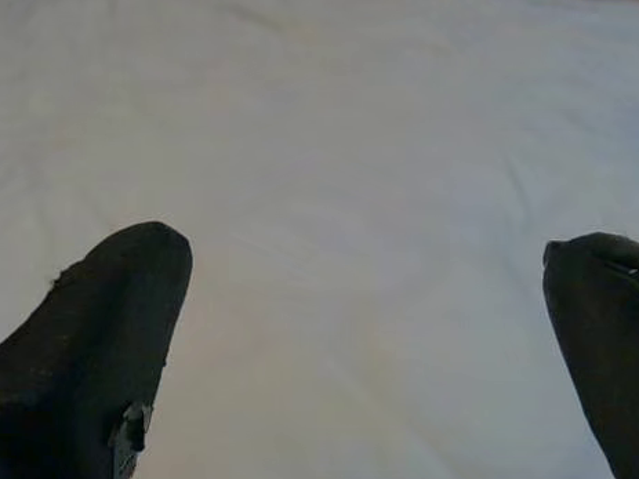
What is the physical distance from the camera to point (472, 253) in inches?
12.80

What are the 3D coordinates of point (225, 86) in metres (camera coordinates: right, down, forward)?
(-0.085, -0.139, 0.503)

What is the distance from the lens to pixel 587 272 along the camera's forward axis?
8.7cm

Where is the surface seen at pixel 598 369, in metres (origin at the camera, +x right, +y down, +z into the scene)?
(0.041, 0.019, 0.083)

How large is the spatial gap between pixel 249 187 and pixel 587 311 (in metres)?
0.323

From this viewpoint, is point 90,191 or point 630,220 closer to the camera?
point 630,220

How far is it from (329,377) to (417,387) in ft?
0.141

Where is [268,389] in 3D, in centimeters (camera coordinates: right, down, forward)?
(-2.5, 7.3, 27.8)

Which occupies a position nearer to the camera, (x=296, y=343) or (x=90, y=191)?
(x=296, y=343)

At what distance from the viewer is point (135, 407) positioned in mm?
76

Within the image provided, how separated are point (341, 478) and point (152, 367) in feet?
0.610

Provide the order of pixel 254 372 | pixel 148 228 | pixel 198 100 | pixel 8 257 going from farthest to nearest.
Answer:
1. pixel 198 100
2. pixel 8 257
3. pixel 254 372
4. pixel 148 228

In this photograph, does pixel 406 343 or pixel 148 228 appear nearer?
pixel 148 228

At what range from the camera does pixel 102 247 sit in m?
0.091

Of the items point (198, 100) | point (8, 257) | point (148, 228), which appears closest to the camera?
point (148, 228)

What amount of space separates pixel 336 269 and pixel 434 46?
0.291 meters

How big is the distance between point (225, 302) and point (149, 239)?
0.229 m

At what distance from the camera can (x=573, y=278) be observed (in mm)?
91

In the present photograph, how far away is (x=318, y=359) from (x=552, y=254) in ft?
0.658

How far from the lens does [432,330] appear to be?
0.957 ft

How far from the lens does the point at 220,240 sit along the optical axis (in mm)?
354

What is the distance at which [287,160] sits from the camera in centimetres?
41.0

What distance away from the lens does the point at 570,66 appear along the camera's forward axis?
1.511 feet
